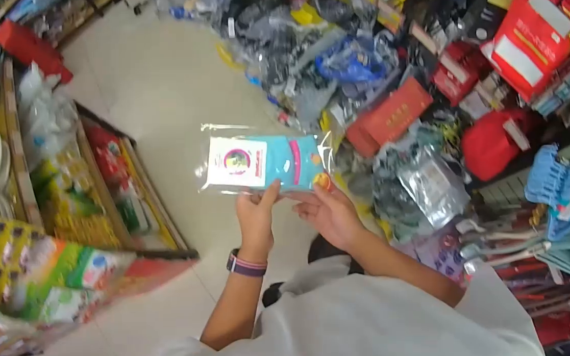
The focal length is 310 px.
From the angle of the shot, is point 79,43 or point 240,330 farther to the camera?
point 79,43

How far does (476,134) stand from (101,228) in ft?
3.948

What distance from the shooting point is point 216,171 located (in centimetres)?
48.8

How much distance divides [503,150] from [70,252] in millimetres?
1178

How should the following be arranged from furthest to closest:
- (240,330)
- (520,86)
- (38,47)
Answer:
(38,47)
(520,86)
(240,330)

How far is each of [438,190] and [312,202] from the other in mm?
701

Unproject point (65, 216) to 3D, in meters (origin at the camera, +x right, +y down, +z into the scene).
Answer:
(-0.641, 0.136, 0.756)

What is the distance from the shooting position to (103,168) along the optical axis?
131.4cm

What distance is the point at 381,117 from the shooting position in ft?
3.551

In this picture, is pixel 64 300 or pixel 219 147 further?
pixel 64 300

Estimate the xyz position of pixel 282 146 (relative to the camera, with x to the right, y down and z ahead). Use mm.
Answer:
(-4, -51, 506)

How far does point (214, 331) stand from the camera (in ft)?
1.450

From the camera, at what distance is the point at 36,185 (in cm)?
76.4

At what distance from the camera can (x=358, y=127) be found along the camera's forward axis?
1.155 m

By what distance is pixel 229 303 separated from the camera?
459 mm

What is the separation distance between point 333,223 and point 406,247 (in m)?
0.949

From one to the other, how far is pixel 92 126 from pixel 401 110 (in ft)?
4.460

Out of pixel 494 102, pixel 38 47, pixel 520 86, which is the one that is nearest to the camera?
pixel 520 86

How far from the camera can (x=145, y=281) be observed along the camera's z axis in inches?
46.89

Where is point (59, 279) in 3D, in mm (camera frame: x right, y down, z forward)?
(-541, 269, 590)

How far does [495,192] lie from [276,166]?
35.81 inches

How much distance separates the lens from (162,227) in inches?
55.88

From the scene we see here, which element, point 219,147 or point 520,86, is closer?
point 219,147
